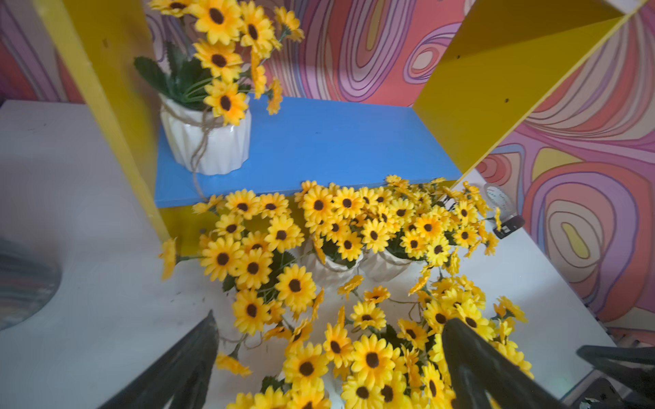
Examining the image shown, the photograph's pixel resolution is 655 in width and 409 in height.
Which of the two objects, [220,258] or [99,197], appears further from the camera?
[99,197]

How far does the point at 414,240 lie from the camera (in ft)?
1.07

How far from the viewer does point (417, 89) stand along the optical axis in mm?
754

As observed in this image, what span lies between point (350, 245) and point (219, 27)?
247mm

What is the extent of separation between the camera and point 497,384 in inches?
2.61

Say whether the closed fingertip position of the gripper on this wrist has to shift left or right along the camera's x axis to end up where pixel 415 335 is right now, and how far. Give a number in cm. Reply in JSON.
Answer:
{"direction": "right", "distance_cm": 9.9}

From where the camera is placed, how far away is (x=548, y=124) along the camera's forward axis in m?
0.63

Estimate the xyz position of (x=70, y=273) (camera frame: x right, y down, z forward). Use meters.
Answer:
(-0.338, 0.088, 0.298)

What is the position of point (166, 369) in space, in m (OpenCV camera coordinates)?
(-0.048, 0.046, 0.067)

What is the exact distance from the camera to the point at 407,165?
1.320 feet

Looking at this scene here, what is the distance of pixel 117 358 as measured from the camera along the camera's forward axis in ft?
0.88

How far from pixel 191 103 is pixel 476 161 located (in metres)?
0.44

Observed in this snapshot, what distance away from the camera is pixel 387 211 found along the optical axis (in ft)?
1.00

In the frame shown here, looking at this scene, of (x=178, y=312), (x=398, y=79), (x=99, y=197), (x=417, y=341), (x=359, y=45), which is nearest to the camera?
(x=417, y=341)

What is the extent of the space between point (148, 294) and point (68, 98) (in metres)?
0.44

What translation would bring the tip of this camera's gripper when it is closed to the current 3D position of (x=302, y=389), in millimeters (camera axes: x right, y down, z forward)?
(-20, 82, 76)

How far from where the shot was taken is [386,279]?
410 millimetres

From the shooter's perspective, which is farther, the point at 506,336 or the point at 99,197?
the point at 99,197

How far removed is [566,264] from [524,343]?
350 millimetres

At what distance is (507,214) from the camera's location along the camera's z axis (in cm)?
59.9

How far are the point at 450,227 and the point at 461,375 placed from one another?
313mm

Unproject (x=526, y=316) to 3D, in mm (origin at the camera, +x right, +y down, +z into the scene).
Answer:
(404, 221, 468)

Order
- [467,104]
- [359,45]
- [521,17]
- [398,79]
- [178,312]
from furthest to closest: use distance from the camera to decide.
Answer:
[398,79] → [359,45] → [467,104] → [521,17] → [178,312]

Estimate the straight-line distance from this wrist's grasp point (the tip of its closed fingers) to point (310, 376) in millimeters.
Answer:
116

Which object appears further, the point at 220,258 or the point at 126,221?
the point at 126,221

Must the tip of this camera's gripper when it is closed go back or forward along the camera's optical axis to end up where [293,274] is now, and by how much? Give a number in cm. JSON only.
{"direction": "forward", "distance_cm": 13.1}

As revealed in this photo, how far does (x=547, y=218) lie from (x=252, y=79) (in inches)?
32.96
